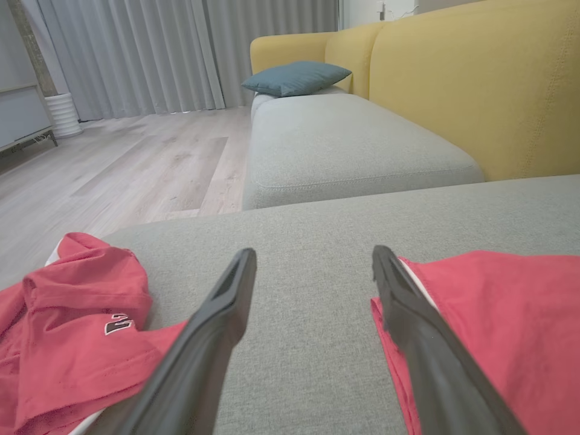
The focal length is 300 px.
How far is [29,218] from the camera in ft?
4.66

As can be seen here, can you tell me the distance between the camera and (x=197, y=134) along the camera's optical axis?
259.0 centimetres

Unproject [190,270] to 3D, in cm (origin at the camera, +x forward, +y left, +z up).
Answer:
(34.1, 11.2, -6.1)

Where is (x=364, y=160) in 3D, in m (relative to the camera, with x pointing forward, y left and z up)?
(0.670, -0.171, 0.131)

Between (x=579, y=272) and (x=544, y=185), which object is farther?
(x=544, y=185)

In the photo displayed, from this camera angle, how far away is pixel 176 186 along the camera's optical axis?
159.4cm

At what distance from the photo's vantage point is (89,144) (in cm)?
259.4

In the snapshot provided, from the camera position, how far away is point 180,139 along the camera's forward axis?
2.48m

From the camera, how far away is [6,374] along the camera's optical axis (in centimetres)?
20.3

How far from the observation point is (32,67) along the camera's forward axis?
2712mm

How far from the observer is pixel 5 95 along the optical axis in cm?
217.3

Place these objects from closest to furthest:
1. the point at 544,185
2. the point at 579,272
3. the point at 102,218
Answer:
the point at 579,272 < the point at 544,185 < the point at 102,218

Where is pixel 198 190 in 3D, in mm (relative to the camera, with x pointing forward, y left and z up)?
(1525, 456, 133)

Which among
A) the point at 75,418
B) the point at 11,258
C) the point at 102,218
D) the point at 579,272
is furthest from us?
the point at 102,218

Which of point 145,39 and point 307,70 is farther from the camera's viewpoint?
point 145,39

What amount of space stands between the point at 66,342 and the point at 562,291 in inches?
14.89

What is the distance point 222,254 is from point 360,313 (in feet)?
0.61

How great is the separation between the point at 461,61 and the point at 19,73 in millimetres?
3528

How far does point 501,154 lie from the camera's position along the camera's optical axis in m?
0.65

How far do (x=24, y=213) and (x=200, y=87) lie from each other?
256.6cm

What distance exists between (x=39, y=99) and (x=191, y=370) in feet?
10.92

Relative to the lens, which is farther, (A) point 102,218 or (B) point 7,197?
(B) point 7,197

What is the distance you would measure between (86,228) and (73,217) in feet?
0.61
